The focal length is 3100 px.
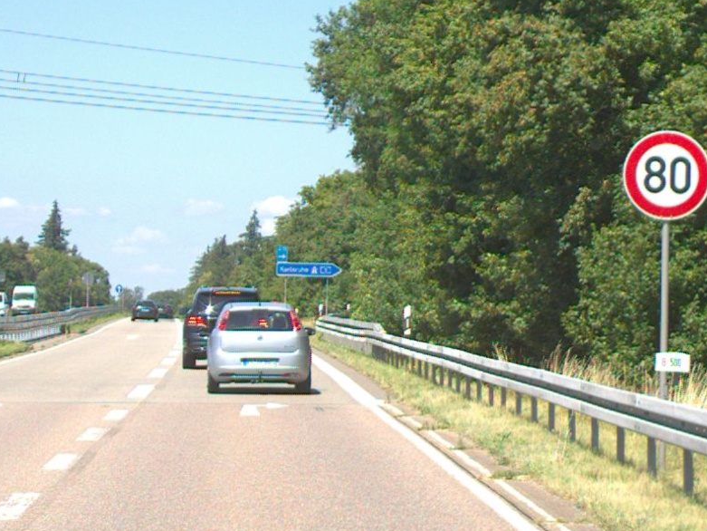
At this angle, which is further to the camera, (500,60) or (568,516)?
(500,60)

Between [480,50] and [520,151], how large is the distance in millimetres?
3479

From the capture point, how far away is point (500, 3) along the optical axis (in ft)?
181

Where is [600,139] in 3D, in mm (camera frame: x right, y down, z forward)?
(4048, -2032, 50973)

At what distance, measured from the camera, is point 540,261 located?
53997 millimetres

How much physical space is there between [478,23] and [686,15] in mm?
13749

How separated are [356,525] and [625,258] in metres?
24.7

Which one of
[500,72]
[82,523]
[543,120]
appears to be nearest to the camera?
[82,523]

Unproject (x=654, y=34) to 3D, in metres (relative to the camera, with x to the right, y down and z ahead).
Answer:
(4.24, -3.23, 44.00)

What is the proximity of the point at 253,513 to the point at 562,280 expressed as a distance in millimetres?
29083

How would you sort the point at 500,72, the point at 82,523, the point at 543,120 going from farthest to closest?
the point at 500,72, the point at 543,120, the point at 82,523

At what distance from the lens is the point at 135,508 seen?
2227 centimetres

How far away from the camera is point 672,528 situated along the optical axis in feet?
64.6

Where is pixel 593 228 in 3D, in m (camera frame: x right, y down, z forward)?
(3.86, -0.58, 50.09)

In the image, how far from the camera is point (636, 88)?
49.7 meters

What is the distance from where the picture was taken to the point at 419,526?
68.6 ft

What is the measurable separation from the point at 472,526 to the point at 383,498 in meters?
3.03

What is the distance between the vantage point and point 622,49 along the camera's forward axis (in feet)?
160

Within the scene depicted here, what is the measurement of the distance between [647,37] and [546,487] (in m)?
19.6

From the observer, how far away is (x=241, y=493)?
2431 centimetres

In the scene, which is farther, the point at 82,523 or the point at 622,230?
the point at 622,230

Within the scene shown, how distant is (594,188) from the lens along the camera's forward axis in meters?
51.3
